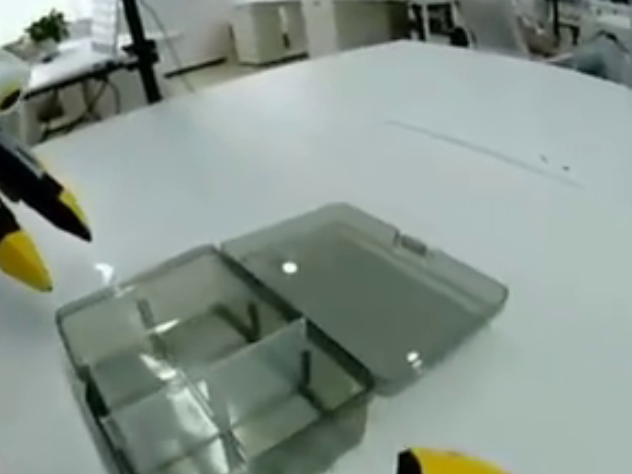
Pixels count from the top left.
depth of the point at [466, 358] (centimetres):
27.1
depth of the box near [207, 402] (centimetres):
21.4
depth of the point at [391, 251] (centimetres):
32.9
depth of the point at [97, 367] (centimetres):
26.9
